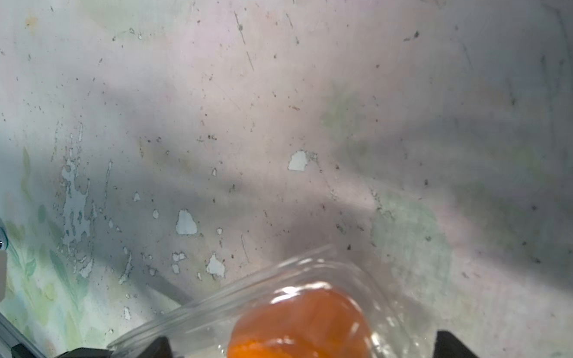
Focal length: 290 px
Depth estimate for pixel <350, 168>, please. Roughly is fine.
139 mm.
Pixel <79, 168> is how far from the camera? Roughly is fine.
268 mm.
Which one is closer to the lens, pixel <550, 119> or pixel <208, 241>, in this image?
Pixel <550, 119>.
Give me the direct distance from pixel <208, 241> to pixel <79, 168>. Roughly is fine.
159 mm.
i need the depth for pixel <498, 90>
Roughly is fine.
106 mm.
